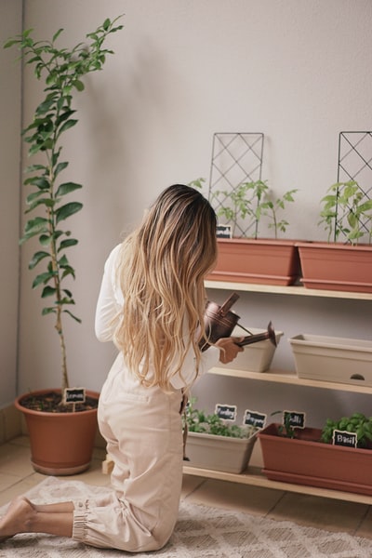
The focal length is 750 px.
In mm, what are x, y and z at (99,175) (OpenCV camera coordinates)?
(-405, -488, 3531)

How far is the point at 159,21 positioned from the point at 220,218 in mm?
924

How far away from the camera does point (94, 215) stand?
3.57m

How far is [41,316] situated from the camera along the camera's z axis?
12.2ft

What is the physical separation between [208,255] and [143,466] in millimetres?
746

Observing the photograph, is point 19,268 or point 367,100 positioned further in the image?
point 19,268

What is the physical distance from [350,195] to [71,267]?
4.31 feet

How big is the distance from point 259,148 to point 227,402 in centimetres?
113

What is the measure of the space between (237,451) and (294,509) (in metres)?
0.33

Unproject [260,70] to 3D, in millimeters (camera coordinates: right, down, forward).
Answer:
(319, -890, 3195)

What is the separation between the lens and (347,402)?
317 cm

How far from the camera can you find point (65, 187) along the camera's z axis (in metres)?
3.33

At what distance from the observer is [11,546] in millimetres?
2557

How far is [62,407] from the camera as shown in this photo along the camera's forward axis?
336 centimetres

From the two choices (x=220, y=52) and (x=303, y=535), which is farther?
(x=220, y=52)

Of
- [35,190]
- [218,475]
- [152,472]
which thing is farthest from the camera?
[35,190]

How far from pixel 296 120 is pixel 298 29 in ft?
1.23

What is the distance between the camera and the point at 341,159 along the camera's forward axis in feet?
10.1

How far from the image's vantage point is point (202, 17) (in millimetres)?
3279

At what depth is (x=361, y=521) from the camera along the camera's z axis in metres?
2.94

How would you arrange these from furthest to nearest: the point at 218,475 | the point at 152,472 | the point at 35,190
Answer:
the point at 35,190 > the point at 218,475 > the point at 152,472

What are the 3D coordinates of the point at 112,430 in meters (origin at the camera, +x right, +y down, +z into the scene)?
(-0.26, 0.53, 2.62)

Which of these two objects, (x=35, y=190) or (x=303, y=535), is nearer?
(x=303, y=535)
